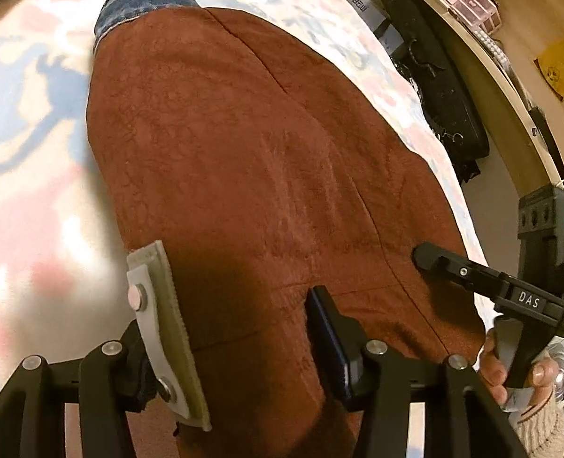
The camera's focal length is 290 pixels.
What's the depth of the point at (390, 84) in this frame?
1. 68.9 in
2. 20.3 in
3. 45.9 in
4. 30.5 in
2

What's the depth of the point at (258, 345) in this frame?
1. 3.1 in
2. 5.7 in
1

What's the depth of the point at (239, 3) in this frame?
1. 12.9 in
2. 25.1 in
1

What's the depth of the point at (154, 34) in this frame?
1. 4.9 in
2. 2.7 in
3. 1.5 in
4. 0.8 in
1

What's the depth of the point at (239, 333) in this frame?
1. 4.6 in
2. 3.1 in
2

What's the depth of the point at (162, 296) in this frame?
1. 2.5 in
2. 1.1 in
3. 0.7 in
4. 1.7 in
1

